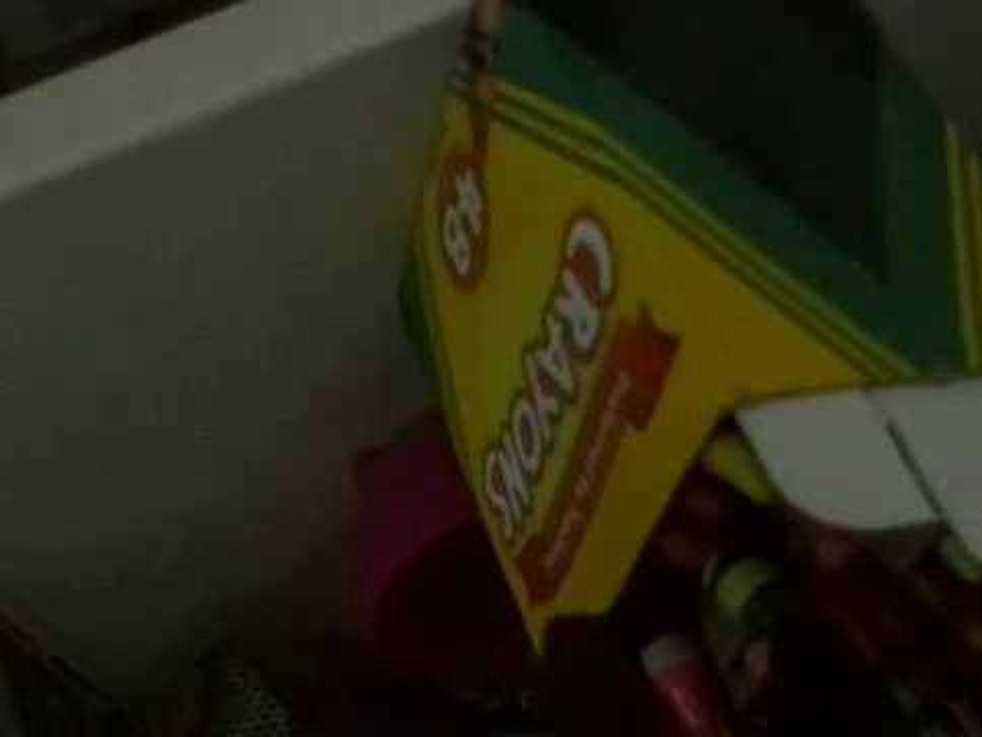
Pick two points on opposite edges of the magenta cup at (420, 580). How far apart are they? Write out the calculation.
Physical size ≈ 5.1 cm
Opposite edges: (371, 449), (457, 679)
Apparent size = sqrt((457 - 371)^2 + (679 - 449)^2) = 246 px
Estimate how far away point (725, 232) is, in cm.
18.5
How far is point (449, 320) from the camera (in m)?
0.237
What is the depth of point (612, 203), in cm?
18.9
